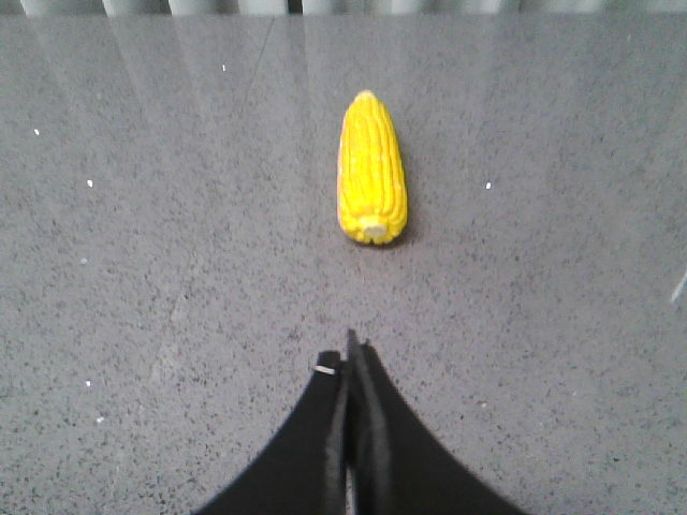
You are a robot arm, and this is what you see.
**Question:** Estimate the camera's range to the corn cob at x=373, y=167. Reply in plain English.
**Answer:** Estimated at 0.386m.

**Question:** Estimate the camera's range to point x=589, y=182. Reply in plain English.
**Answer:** Estimated at 0.433m.

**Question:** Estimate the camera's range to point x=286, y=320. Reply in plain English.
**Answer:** Estimated at 0.349m.

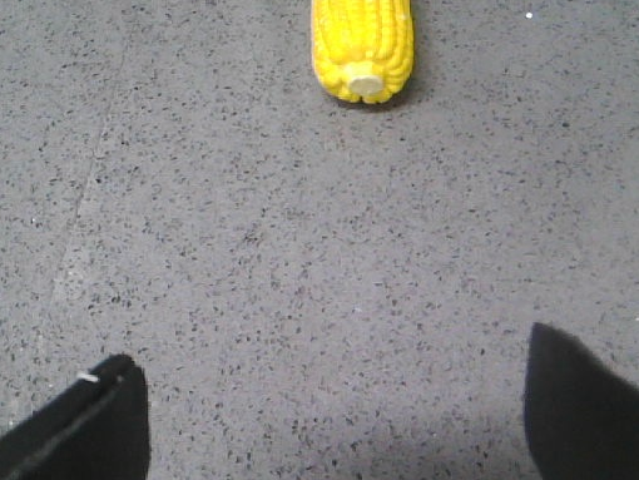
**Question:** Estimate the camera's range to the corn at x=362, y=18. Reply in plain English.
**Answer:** Estimated at 0.293m.

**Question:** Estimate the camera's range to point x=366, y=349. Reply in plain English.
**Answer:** Estimated at 0.257m.

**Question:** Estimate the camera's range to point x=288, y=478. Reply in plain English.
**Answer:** Estimated at 0.234m.

